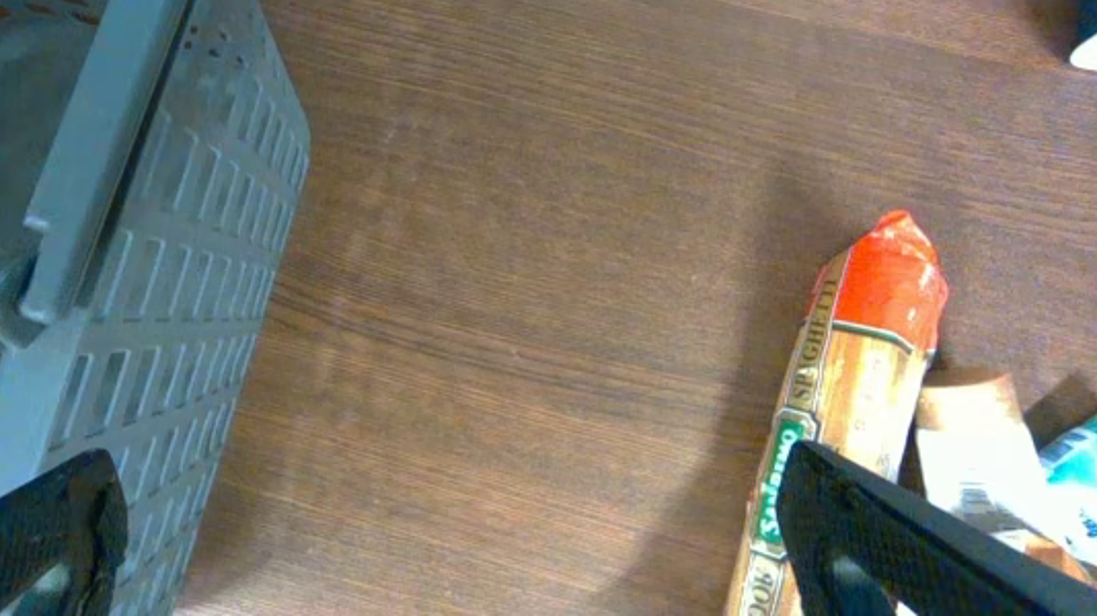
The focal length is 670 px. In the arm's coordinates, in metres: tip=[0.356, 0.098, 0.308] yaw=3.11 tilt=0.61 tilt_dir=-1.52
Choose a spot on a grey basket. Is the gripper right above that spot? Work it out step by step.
Grey basket: at (54, 165)
Where the gripper would land: (483, 383)
Error right in the image ≈ -0.089 m
Error up in the image ≈ 0.057 m
Image right, in the arm's axes = (cos(yaw), sin(yaw)) = (cos(3.11), sin(3.11)) = (-1.000, 0.032)
Image up, in the arm's axes = (-sin(yaw), cos(yaw)) = (-0.032, -1.000)
Move = error right × image right + error up × image up = -0.089 × (-1.000, 0.032) + 0.057 × (-0.032, -1.000) = (0.087, -0.060) m
Target = tip + move = (0.356, 0.098) + (0.087, -0.060) = (0.443, 0.038) m
Length of the move = √(0.087² + (-0.060)²) = 0.106 m
Lined up (within 0.02 m)? 0.106 ≥ 0.02, so no
